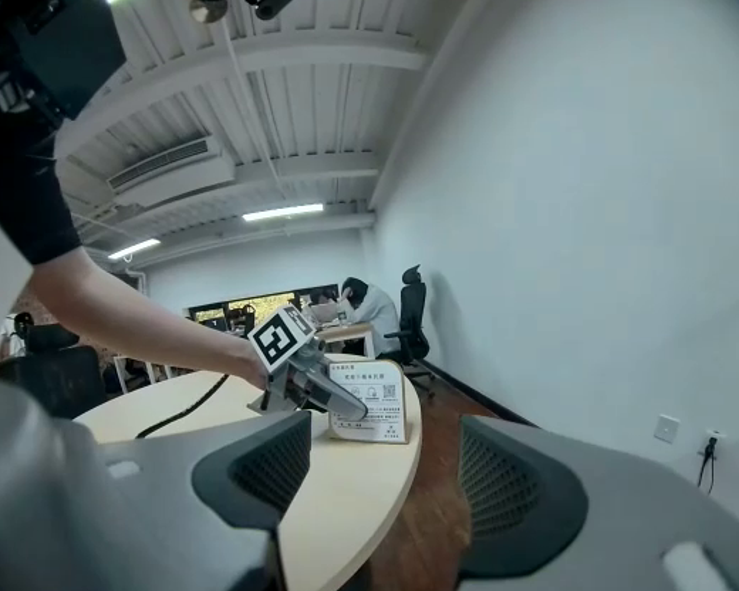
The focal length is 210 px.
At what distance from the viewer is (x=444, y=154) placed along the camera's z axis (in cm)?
145.1

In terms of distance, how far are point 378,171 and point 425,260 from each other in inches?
57.92

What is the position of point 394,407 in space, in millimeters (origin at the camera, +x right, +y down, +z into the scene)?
(32, 150, 266)

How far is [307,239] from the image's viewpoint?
4.255 meters

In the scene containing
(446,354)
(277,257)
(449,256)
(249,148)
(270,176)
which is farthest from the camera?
(277,257)

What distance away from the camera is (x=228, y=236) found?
3404 millimetres

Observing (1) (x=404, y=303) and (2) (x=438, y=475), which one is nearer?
(2) (x=438, y=475)

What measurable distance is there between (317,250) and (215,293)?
2315 mm

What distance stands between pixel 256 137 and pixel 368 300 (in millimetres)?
2199

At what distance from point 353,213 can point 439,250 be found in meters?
2.837

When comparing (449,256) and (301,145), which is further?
(301,145)

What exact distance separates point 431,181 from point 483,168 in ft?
2.213

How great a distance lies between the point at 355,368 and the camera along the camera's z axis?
29.1 centimetres

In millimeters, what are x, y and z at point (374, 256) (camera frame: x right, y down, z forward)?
(91, -742, 4051)

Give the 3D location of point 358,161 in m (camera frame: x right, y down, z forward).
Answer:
(-0.154, -1.768, 2.612)

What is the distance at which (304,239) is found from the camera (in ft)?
13.920

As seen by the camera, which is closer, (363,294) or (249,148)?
(363,294)

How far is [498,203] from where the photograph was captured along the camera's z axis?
41.84 inches

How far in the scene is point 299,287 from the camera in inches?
169.03

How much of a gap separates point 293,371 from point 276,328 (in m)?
0.063

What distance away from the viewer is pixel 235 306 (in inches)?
161.28

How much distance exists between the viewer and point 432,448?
3.702 ft

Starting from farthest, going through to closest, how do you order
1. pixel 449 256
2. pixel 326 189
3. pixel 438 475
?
1. pixel 326 189
2. pixel 449 256
3. pixel 438 475
